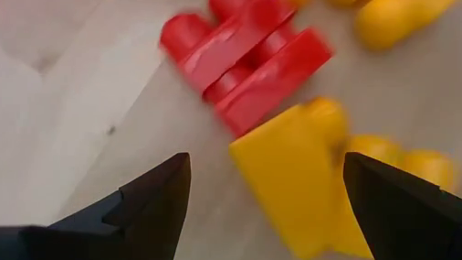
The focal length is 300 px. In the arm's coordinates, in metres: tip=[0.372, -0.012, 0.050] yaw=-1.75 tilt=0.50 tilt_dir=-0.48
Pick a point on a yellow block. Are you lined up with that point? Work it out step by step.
Yellow block: pixel (295, 178)
Spot straight below the gripper: (254, 168)
Offset right in the picture ~ 0.018 m
Offset up in the picture ~ -0.005 m
Picture right, in the arm's axes = (cos(yaw), sin(yaw)) = (cos(-1.75), sin(-1.75)) = (-0.178, -0.984)
Picture up, in the arm's axes = (-sin(yaw), cos(yaw)) = (0.984, -0.178)
Move = offset right * picture right + offset up * picture up = 0.018 * (-0.178, -0.984) + (-0.005) * (0.984, -0.178) = (-0.008, -0.017) m
New position = tip + move = (0.372, -0.012) + (-0.008, -0.017) = (0.364, -0.029) m
Distance to move = sqrt((-0.008)**2 + (-0.017)**2) = 0.019 m
Lined up (within 0.02 m)? 0.019 < 0.02, so yes
